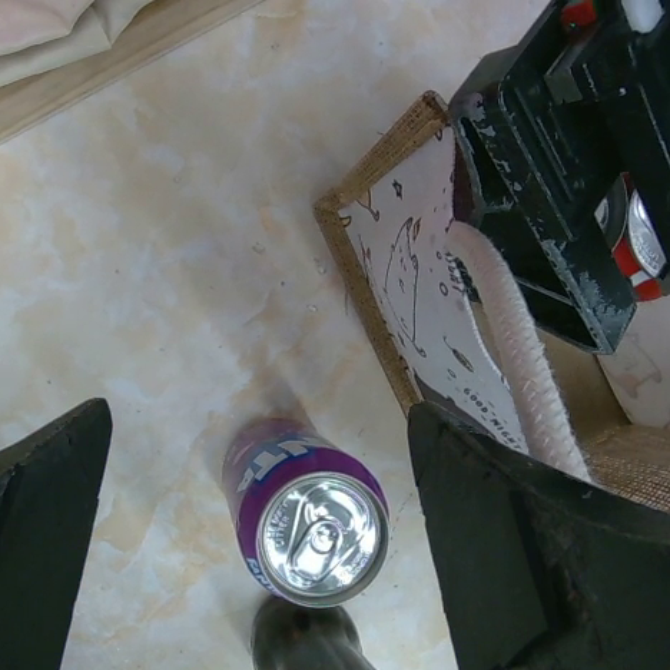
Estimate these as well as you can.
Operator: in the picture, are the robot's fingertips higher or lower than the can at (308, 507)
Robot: Higher.
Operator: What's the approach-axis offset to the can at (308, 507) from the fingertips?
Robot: 11 millimetres.
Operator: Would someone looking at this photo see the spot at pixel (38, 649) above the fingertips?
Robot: No.
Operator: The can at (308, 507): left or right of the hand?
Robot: Right.
